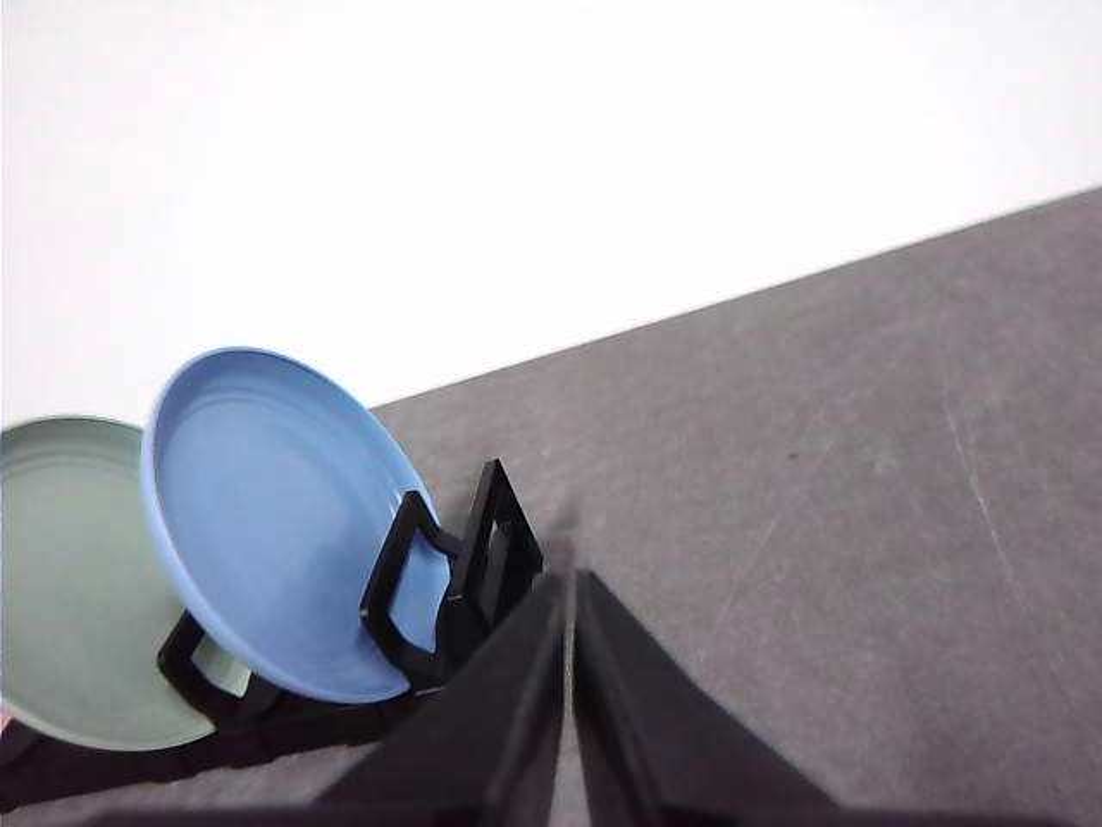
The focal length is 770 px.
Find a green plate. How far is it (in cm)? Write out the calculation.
Pixel: (90, 598)
Opposite edges: (36, 421), (116, 749)
Size in pixels = sqrt((116 - 36)**2 + (749 - 421)**2) = 338 px
Physical size ~ 18.6 cm
Depth = focal length * physical size / size in pixels = 770 * 18.6 / 338 = 42.4 cm
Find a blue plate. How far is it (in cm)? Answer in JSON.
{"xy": [272, 481], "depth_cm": 41.8}
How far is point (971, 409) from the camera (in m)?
0.472
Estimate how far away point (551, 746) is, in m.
0.105
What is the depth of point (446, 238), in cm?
72.8
